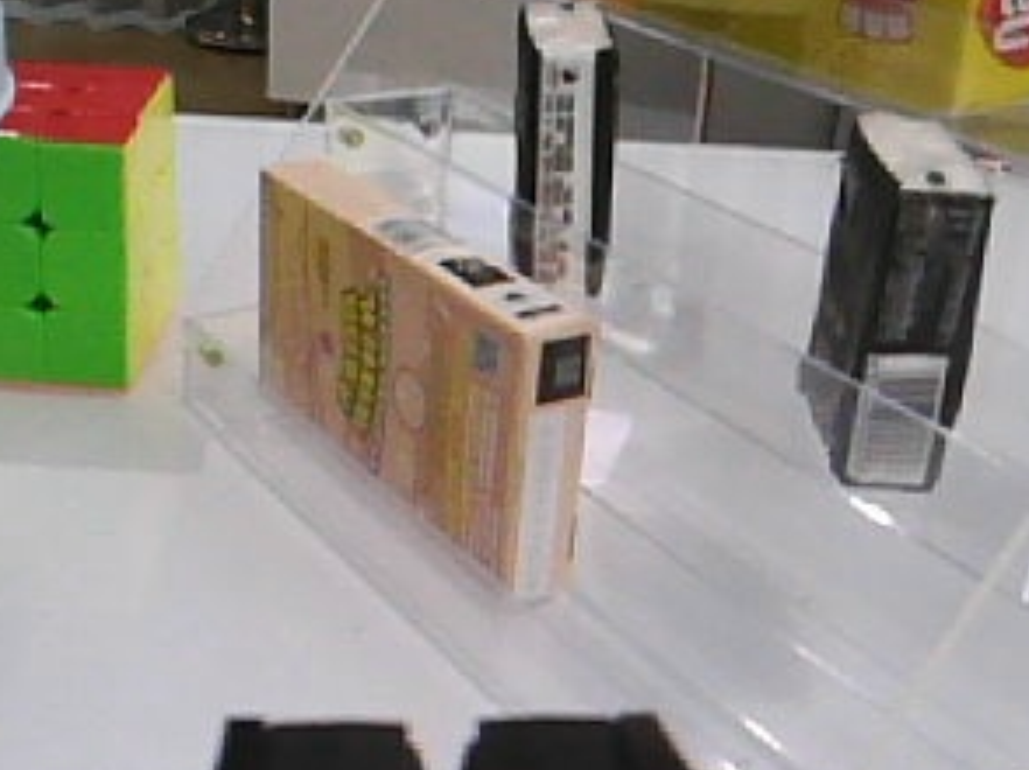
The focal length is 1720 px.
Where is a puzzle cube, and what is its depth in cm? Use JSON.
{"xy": [47, 246], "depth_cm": 58.1}
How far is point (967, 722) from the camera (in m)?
0.455
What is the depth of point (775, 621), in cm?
49.4
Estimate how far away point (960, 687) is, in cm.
47.1
